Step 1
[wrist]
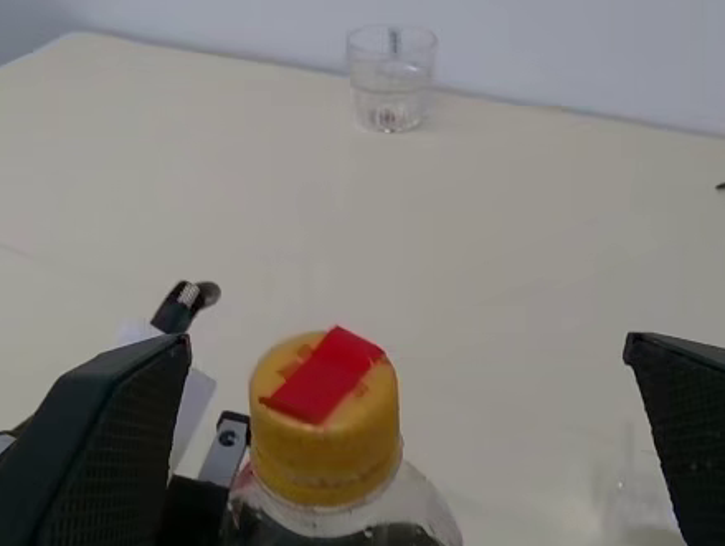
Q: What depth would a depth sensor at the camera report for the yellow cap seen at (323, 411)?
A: 10.5 cm, roughly.
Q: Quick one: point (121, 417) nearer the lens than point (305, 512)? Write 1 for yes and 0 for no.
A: 1
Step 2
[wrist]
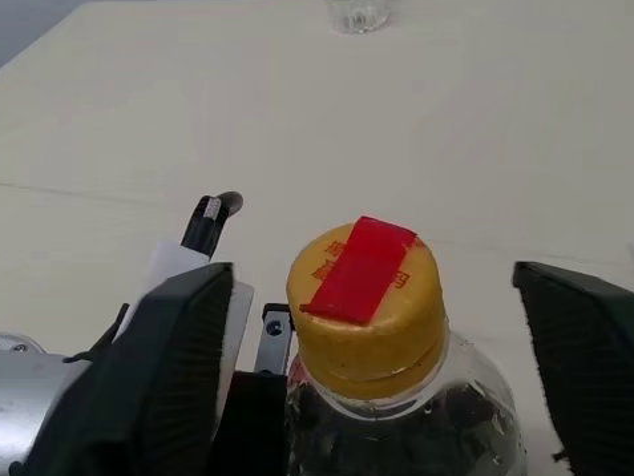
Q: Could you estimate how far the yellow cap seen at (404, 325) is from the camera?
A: It's roughly 8.8 cm from the lens.
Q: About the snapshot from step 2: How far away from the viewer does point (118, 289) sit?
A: Roughly 39.5 cm.
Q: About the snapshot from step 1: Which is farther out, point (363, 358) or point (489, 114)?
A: Point (489, 114) is more distant.
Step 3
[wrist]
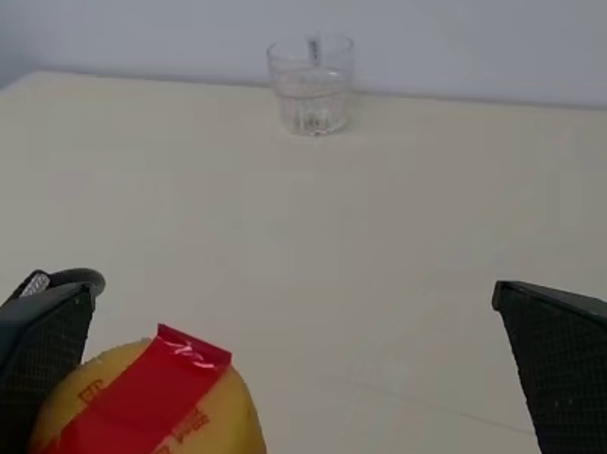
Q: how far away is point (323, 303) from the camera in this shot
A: Roughly 40.8 cm.
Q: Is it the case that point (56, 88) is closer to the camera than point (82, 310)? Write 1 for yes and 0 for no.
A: 0
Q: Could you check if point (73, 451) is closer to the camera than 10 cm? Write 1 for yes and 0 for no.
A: 1
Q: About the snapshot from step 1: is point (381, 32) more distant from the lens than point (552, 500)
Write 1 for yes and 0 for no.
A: 1
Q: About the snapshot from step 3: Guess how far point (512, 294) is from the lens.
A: The depth is 10.3 cm.
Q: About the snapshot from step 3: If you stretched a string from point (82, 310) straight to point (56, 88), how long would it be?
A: It's about 79.3 cm.
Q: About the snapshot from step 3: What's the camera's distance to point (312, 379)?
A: The depth is 35.3 cm.
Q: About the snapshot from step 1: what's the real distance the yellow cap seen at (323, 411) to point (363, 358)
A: ~1.3 cm
